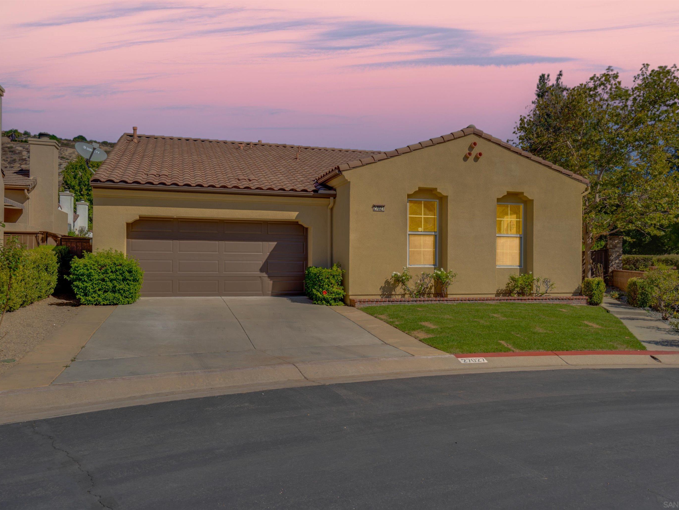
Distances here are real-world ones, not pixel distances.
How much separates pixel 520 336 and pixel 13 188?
66.5 feet

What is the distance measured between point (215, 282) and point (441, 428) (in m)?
11.5

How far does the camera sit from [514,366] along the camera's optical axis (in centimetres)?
948

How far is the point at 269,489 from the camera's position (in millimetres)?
4388

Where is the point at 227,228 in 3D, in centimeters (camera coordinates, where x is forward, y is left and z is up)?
(1634, 338, 79)

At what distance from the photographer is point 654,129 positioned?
19.7 m

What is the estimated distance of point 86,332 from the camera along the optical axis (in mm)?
10617

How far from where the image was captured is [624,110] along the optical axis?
20436mm

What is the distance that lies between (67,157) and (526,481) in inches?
2370

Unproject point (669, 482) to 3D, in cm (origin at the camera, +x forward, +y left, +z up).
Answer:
(462, -281, -193)

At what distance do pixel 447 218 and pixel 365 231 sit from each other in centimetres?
248

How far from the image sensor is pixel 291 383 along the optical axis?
313 inches

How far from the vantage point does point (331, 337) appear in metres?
11.0

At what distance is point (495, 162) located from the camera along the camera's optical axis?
16049 millimetres

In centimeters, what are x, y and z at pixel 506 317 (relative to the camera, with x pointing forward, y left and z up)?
(1296, -398, -149)

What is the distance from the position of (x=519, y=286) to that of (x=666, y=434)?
10.4 metres

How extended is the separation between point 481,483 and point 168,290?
13.0 meters

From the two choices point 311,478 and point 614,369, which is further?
point 614,369

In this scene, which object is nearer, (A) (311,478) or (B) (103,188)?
(A) (311,478)

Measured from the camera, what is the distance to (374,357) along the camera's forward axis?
30.2 ft

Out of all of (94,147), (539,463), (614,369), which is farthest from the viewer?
(94,147)

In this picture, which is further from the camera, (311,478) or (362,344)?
(362,344)

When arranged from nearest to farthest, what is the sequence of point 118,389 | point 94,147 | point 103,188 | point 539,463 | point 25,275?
1. point 539,463
2. point 118,389
3. point 25,275
4. point 103,188
5. point 94,147
